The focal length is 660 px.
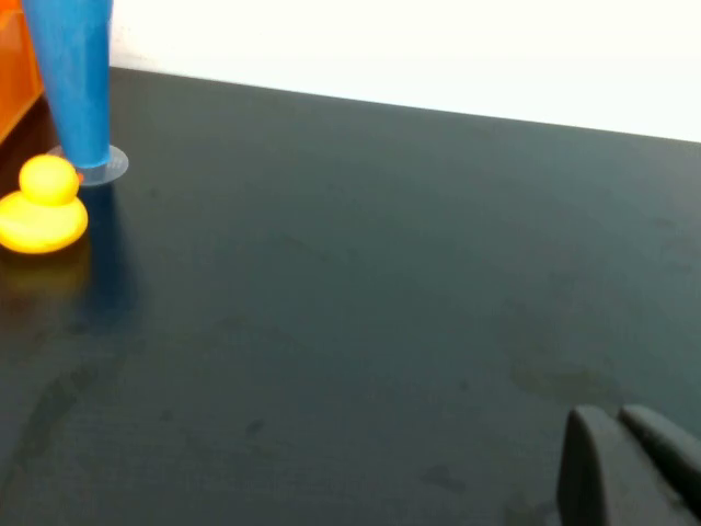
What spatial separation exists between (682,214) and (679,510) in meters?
0.514

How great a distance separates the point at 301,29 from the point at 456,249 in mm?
267

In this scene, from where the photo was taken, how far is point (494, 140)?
0.586 m

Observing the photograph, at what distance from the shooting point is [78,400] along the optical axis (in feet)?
1.025

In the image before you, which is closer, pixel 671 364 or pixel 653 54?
pixel 671 364

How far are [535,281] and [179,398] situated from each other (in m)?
0.240

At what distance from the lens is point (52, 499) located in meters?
0.273

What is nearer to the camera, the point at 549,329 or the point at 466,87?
the point at 549,329

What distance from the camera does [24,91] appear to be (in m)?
0.478

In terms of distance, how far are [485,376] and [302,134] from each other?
27.2 centimetres

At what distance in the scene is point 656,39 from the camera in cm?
60.1

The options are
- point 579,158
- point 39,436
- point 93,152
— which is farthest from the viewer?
point 579,158

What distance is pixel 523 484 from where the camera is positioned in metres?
0.314

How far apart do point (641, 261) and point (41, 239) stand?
0.393 meters

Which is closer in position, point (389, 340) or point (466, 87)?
point (389, 340)

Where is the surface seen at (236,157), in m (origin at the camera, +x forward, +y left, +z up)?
(0.500, 0.085, 0.090)

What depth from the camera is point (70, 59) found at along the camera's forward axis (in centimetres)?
39.7

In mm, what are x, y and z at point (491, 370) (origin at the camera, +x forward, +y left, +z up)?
(367, -79, -52)

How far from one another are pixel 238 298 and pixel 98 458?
12.1cm

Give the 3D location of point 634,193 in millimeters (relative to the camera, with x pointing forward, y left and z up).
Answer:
(549, -235, 69)

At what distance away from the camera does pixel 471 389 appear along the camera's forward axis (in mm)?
354

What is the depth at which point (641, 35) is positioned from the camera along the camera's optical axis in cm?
59.9

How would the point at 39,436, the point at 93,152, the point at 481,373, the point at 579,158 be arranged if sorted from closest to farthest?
1. the point at 39,436
2. the point at 481,373
3. the point at 93,152
4. the point at 579,158
